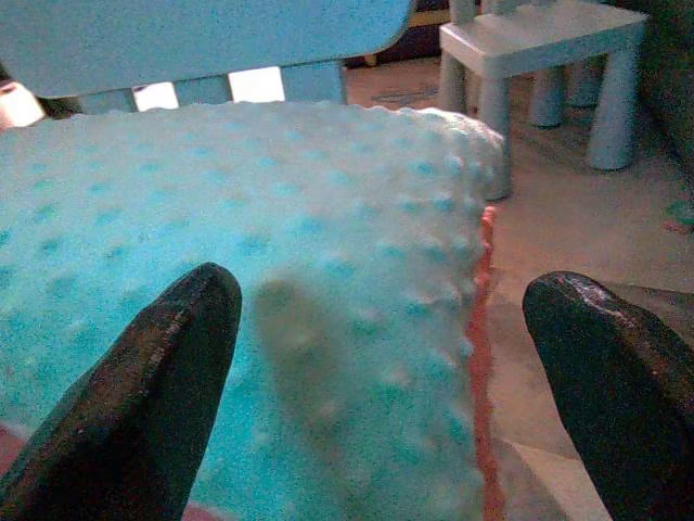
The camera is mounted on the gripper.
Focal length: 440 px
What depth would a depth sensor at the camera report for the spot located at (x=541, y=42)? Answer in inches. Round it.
33 inches
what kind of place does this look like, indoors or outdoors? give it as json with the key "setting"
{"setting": "indoors"}
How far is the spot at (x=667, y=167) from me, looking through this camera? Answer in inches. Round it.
35 inches
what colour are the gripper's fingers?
the gripper's fingers are black.
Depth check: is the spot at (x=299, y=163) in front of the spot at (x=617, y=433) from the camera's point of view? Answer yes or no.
No
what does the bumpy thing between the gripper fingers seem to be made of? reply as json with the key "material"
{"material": "soft plush fabric"}
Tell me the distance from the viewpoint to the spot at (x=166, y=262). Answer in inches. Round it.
5 inches
